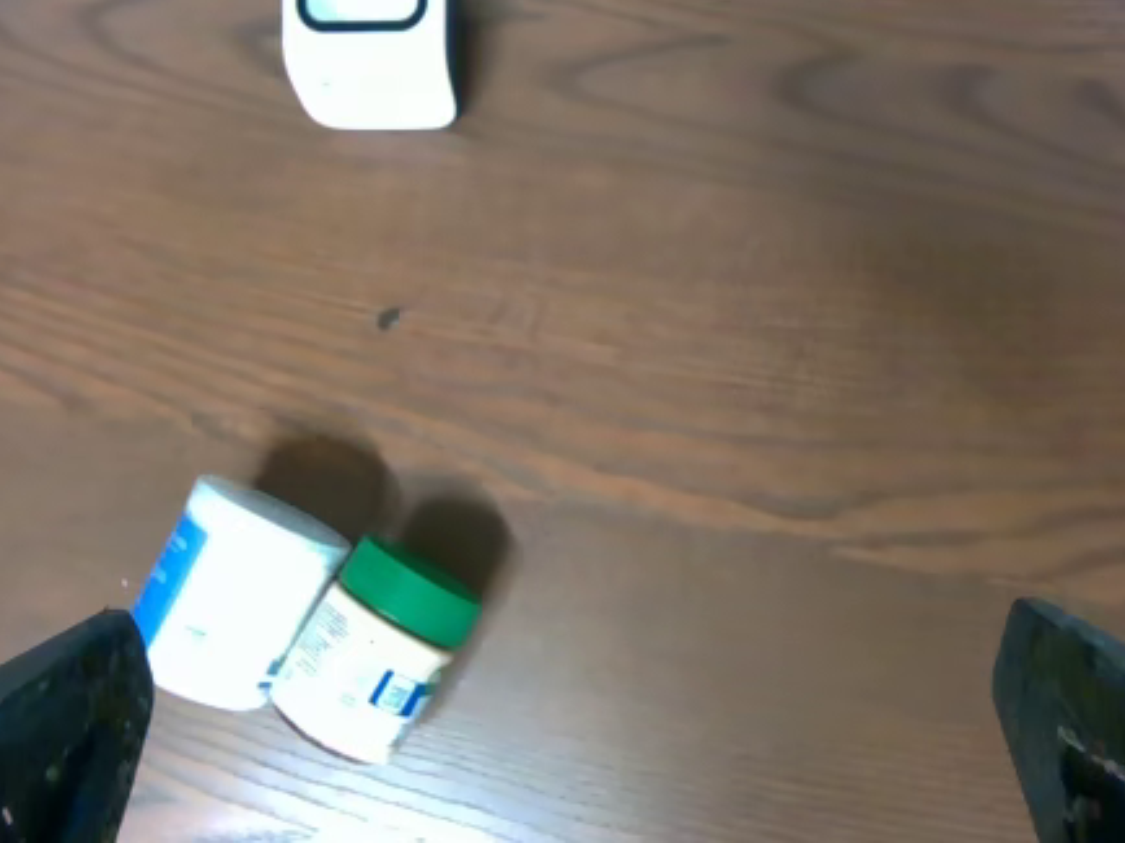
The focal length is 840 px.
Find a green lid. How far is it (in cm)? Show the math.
Pixel: (418, 597)
Edges: (350, 555), (471, 630)
Size in pixels = √((471 − 350)² + (630 − 555)²) = 142 px
Actual size ≈ 6.6 cm
Depth = focal length × actual size / size in pixels = 840 × 6.6 / 142 = 39.0 cm
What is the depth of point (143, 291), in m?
0.489
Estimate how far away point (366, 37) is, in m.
0.441
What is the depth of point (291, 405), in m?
0.465
